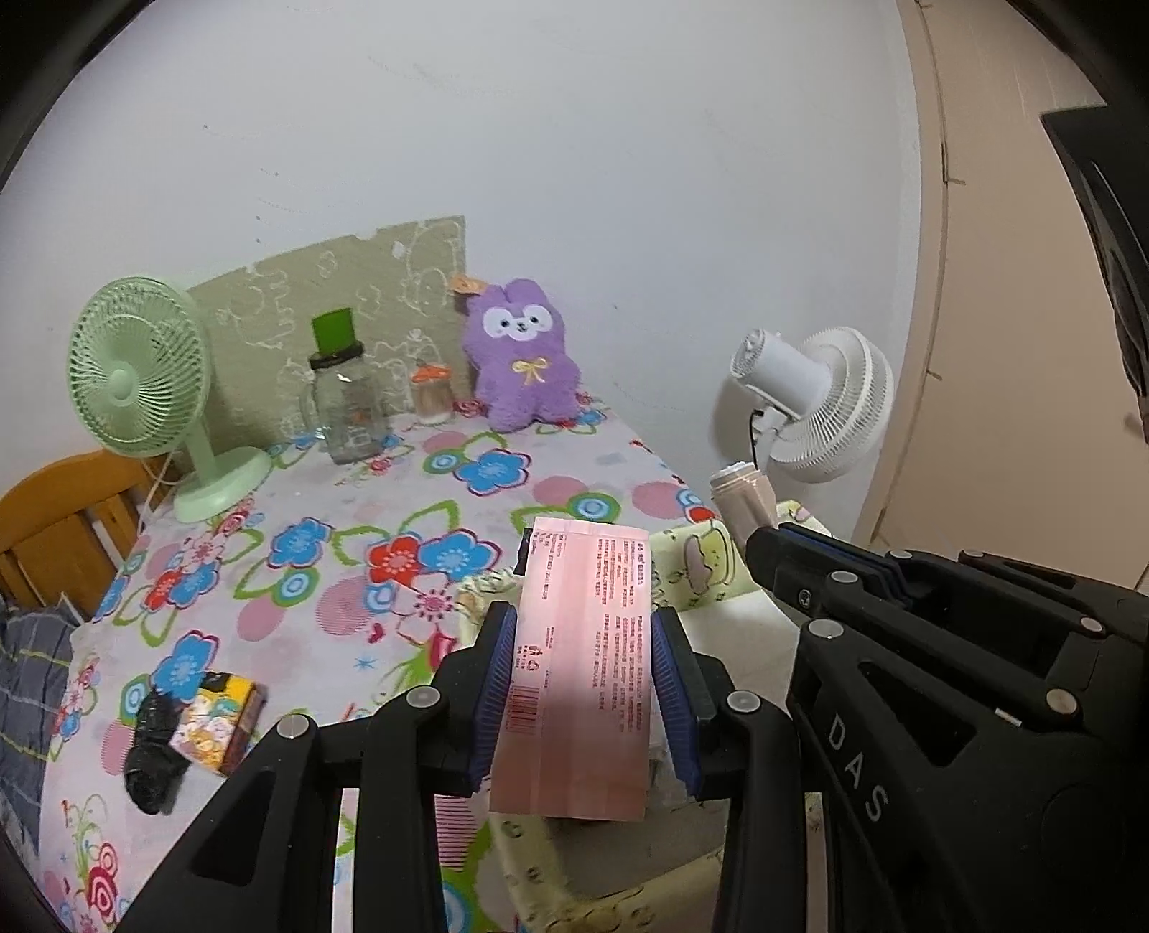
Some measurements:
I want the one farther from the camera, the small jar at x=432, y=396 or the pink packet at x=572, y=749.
The small jar.
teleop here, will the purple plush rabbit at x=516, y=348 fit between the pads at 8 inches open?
Yes.
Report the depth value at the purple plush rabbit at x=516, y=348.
20.8 inches.
